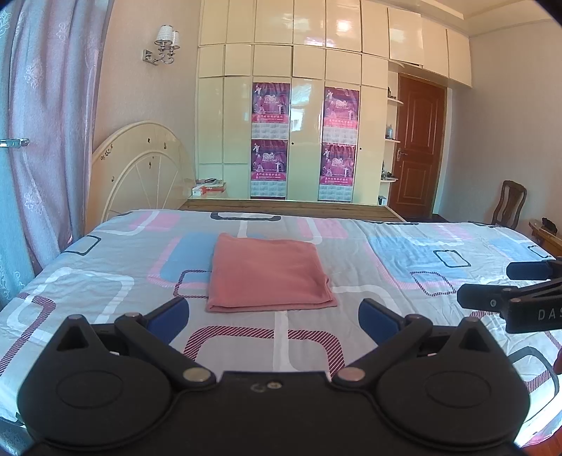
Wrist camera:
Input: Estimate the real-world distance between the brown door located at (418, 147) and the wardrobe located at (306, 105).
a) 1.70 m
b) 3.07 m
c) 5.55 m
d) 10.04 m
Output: a)
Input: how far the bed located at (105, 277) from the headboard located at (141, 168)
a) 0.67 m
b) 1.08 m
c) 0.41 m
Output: b)
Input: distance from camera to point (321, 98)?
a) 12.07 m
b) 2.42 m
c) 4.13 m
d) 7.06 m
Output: b)
